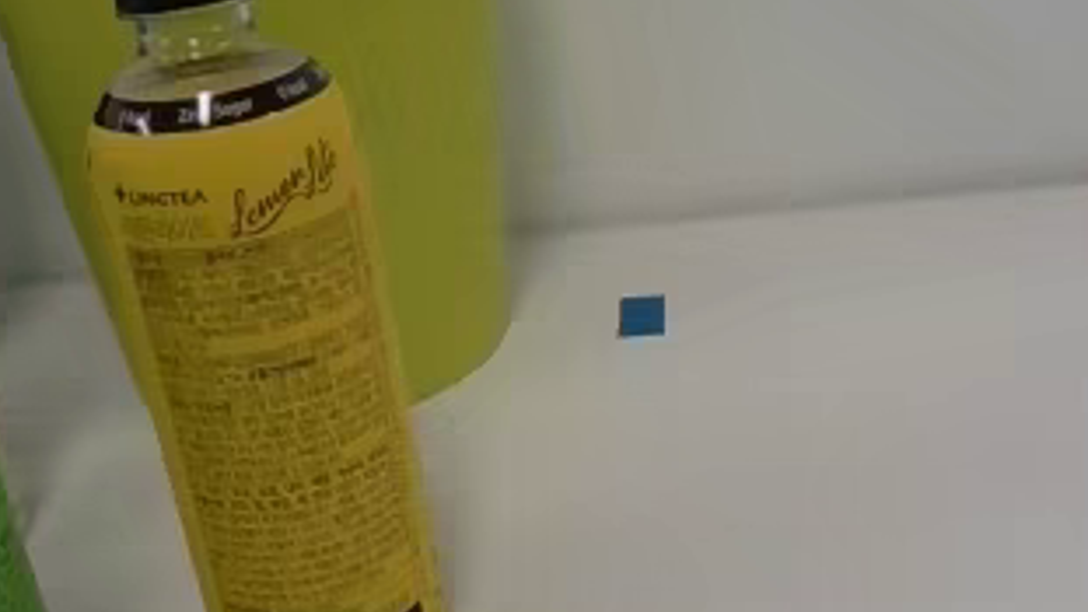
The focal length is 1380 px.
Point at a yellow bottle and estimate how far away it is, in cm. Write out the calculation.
Pixel: (232, 211)
Edge pixels: (136, 338), (384, 276)
Size in pixels = √((384 − 136)² + (338 − 276)²) = 256 px
Physical size ≈ 6.0 cm
Distance from the camera = focal length × physical size / size in pixels = 1380 × 6.0 / 256 = 32.3 cm
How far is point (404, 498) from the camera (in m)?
0.350
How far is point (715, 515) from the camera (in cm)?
43.1
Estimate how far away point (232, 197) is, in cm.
29.3
